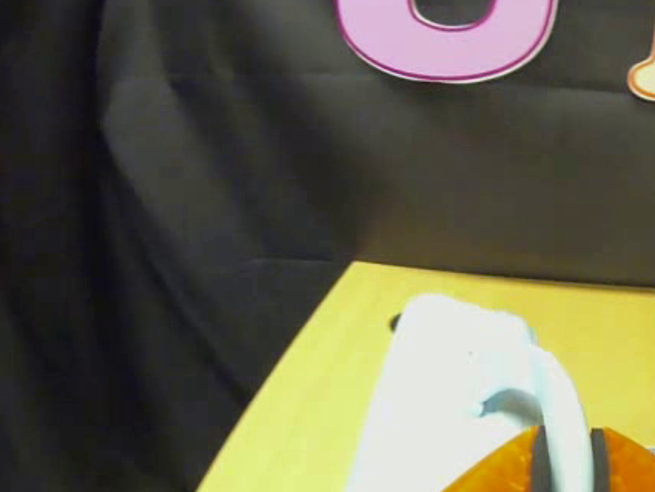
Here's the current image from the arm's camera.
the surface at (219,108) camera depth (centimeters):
72.5
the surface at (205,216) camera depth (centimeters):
83.8
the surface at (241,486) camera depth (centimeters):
46.5
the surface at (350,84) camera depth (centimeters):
61.4
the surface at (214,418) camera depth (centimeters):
98.3
